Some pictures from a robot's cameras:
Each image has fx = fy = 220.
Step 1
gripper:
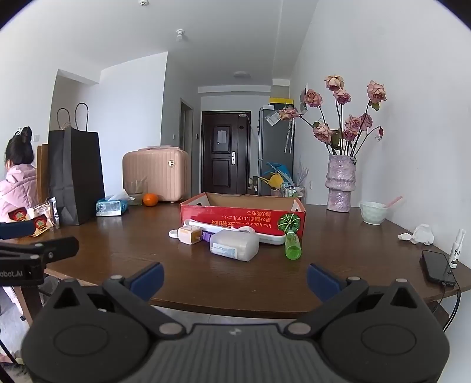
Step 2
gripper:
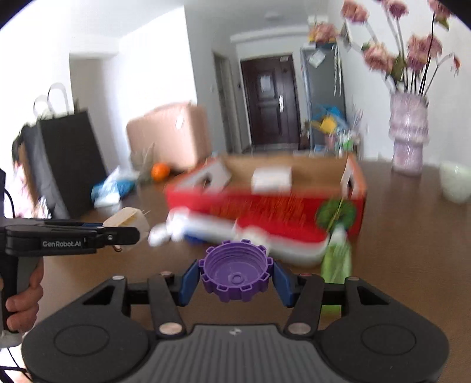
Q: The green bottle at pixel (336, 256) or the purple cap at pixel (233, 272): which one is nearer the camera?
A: The purple cap.
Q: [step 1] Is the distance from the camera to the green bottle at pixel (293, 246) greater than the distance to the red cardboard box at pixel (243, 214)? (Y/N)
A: N.
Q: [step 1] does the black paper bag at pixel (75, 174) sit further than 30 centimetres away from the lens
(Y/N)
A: Y.
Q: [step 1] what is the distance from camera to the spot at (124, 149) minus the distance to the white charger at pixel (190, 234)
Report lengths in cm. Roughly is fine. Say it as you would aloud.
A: Two hundred fifty-two centimetres.
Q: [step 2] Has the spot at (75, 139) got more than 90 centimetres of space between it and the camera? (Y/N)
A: N.
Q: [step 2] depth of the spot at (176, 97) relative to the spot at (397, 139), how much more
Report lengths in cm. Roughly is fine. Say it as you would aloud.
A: Two hundred twenty-two centimetres.
